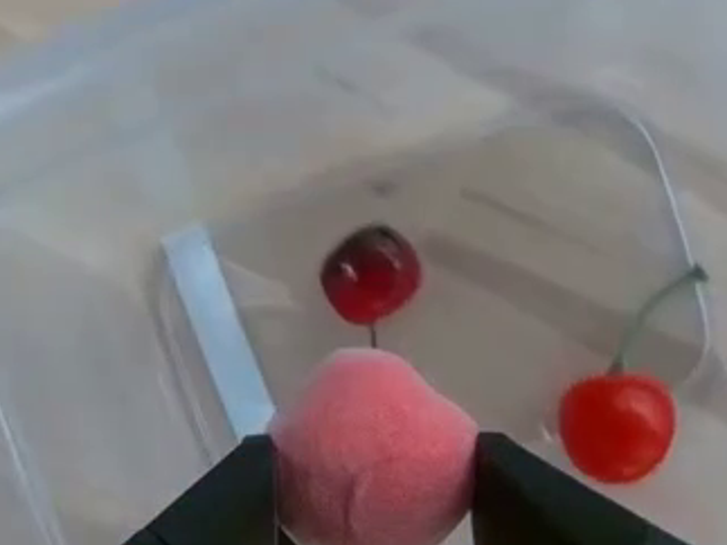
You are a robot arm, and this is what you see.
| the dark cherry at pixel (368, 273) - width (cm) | 2.4 |
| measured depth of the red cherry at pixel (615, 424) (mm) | 162 |
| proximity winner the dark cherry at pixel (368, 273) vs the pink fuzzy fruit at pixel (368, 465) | pink fuzzy fruit |
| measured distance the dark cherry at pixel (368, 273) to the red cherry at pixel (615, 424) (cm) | 6.5 |
